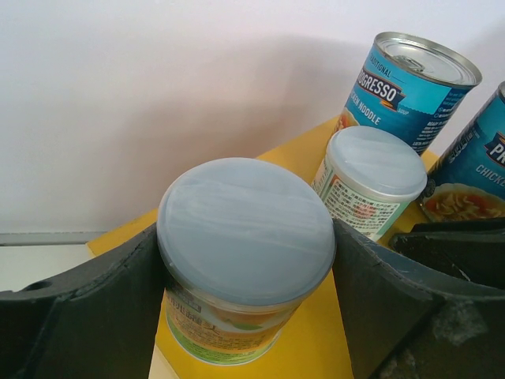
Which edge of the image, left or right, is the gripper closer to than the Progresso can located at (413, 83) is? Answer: Left.
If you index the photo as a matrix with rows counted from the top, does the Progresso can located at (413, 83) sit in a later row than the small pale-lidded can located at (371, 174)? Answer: No.
